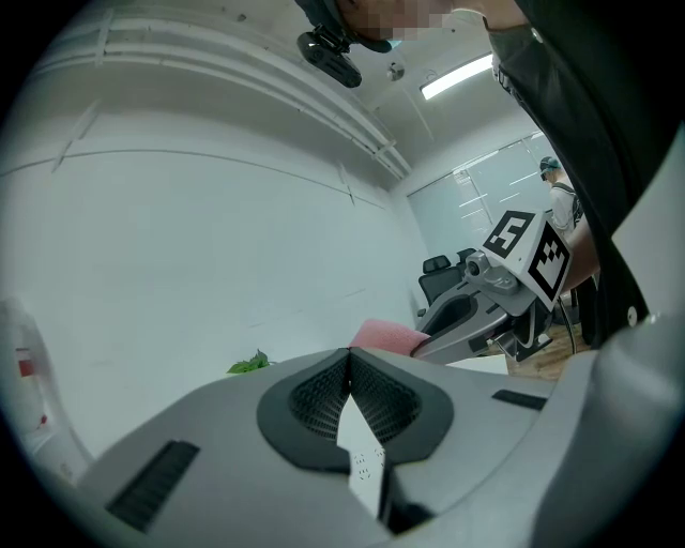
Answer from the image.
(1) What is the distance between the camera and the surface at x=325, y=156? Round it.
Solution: Around 6 feet.
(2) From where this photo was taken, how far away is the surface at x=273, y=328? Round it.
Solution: It's 3 feet away.
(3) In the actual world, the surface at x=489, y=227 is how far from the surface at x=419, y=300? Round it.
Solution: Roughly 6 feet.
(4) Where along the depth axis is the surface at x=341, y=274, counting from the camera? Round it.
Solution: Close to 5 feet.
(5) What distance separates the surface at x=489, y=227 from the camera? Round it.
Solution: Approximately 7 feet.
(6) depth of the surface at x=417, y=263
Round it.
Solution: 9 feet from the camera.
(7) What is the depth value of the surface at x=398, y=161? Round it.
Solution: I'd estimate 8 feet.
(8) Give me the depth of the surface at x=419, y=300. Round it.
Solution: Close to 8 feet.
